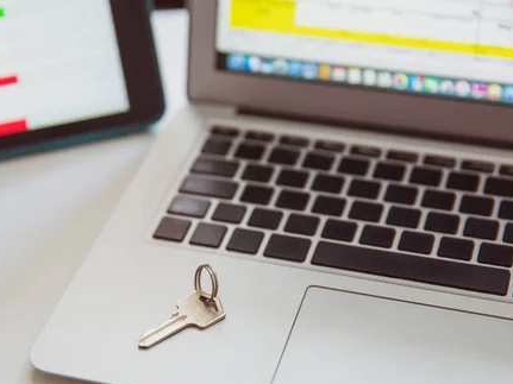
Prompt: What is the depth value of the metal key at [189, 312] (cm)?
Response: Roughly 58.2 cm from the viewpoint.

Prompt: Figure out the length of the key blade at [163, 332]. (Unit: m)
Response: It's 0.026 m long.

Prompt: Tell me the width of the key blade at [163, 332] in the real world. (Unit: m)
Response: 0.007 m, roughly.

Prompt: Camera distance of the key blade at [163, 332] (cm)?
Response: 57.5 cm.

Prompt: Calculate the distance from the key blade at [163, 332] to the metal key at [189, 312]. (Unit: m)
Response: About 0.017 m, straight-line.

